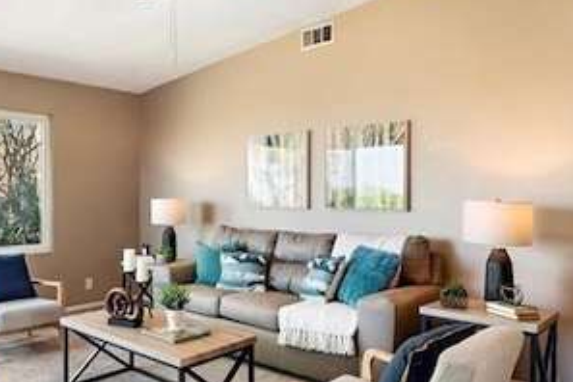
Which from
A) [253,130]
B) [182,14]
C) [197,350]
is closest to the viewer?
[197,350]

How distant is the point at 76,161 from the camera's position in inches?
226

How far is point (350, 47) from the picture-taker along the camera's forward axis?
4.80 meters

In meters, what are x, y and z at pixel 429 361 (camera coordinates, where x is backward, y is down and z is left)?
(-2.08, 0.61, -0.49)

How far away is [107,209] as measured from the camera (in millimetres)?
6083

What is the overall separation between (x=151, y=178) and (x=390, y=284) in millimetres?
3365

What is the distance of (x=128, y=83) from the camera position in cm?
603

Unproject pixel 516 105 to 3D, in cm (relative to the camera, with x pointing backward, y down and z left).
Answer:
(-404, -59, -152)

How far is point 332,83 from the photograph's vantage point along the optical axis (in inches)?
193

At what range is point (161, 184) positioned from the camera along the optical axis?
6.24m

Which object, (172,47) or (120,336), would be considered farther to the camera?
(172,47)

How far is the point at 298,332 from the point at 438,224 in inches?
54.4

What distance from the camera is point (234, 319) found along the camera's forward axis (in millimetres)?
4304

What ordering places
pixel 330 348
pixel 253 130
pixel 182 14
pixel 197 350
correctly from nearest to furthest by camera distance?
pixel 197 350
pixel 330 348
pixel 182 14
pixel 253 130

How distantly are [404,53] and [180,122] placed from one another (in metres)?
2.63

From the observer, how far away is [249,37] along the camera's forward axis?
519 cm

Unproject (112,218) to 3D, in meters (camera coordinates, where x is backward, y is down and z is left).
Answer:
(-6.15, 0.33, 2.06)

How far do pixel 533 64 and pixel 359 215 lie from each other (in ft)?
5.52

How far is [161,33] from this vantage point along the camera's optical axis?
4.77 meters

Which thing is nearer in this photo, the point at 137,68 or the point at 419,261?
the point at 419,261

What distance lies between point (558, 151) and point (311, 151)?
1910 millimetres

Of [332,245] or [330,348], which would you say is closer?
[330,348]

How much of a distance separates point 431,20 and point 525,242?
184 centimetres
